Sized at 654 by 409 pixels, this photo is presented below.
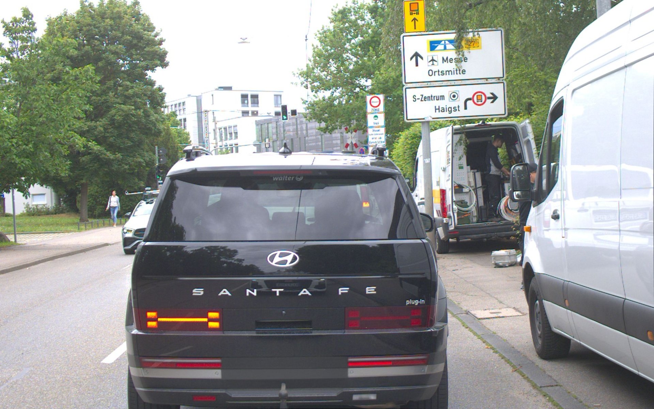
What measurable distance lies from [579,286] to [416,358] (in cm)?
254

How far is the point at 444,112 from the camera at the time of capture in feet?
75.2

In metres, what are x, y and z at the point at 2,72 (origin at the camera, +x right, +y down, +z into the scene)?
(-8.97, -3.52, 32.50)

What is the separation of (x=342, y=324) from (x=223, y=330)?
63cm

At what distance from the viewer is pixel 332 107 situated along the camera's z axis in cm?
6365

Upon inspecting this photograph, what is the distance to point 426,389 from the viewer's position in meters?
6.13

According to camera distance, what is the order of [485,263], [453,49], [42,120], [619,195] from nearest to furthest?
[619,195], [485,263], [453,49], [42,120]

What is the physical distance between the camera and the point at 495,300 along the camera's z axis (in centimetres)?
1487

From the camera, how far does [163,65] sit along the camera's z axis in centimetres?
5887

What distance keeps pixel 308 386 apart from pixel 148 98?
175 ft

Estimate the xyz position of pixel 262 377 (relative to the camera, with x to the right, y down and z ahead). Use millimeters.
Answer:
(-322, 914, 6060)

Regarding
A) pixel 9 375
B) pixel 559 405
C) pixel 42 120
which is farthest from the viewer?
pixel 42 120

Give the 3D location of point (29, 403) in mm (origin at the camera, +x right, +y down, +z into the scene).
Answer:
(-2072, 1409, 8177)

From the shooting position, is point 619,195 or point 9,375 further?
point 9,375

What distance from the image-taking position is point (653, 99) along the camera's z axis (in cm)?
640

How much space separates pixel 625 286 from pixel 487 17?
20.5 m

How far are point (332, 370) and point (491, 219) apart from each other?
57.8 ft

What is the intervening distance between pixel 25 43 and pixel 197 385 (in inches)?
1227

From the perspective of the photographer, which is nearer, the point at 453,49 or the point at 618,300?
the point at 618,300

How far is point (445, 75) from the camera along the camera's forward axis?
22886mm

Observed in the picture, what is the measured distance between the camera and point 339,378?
6.10 metres

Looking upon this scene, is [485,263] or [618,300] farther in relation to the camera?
[485,263]

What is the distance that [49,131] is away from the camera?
115 feet
